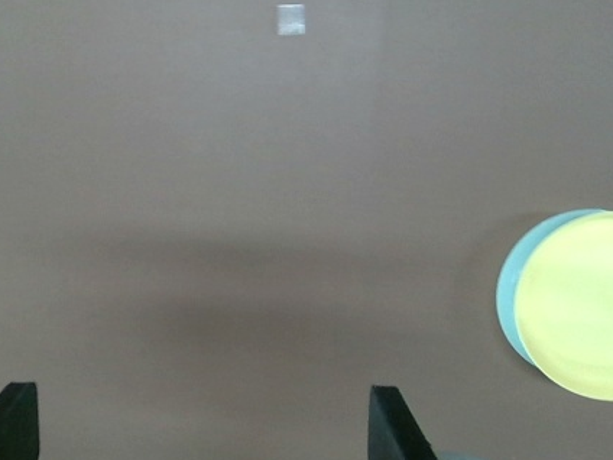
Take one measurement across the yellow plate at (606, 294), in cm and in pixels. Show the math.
Real size ≈ 18.7 cm
Edges: (606, 211), (606, 399)
Size in the image = 399 − 211 = 188 px
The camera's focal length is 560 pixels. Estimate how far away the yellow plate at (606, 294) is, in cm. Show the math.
Distance = focal length × real size ÷ size in the image = 560 × 18.7 ÷ 188 = 55.7 cm
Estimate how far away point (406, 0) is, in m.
0.544
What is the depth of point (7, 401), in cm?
13.5
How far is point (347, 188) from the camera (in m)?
0.570
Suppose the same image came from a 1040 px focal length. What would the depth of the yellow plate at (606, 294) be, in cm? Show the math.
Distance = focal length × real size ÷ size in the image = 1040 × 18.7 ÷ 188 = 103.4 cm
